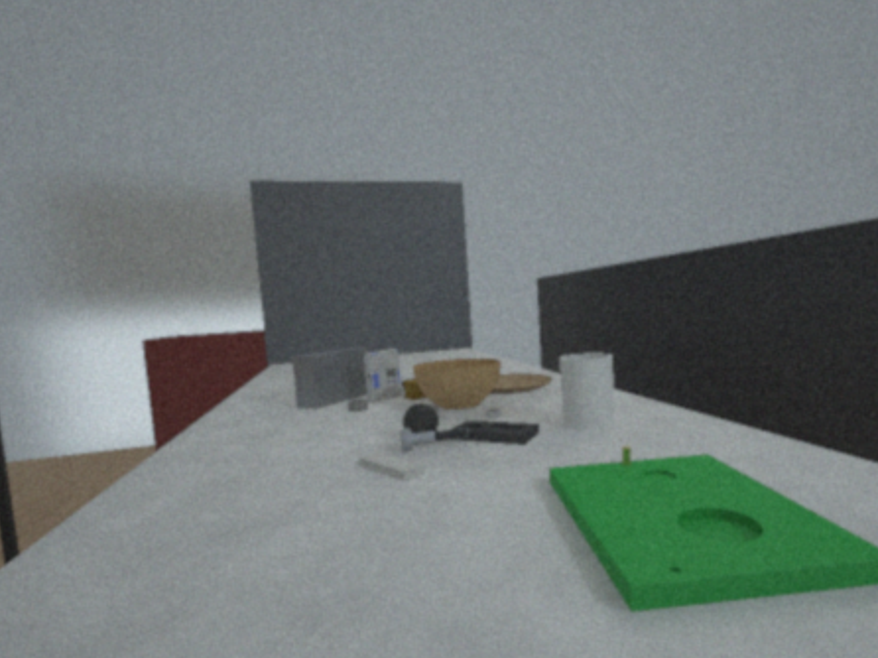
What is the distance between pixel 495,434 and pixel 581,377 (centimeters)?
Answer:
11.5 cm
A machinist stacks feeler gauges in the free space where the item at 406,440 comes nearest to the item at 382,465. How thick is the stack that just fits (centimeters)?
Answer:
2.6 cm
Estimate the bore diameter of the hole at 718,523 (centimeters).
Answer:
4.4 cm
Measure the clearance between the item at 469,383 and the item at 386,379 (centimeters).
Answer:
8.1 cm
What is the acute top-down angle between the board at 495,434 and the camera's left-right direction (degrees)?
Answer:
30°
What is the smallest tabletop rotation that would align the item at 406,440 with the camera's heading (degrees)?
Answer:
82°
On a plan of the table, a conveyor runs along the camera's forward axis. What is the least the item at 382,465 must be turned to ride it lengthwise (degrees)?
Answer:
41°
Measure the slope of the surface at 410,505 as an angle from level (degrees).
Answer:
0°
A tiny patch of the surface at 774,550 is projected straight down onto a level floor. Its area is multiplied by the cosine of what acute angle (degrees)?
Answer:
0°
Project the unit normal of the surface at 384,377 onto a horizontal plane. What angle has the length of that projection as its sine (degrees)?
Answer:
90°
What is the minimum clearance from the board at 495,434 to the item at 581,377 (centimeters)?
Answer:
3.9 cm
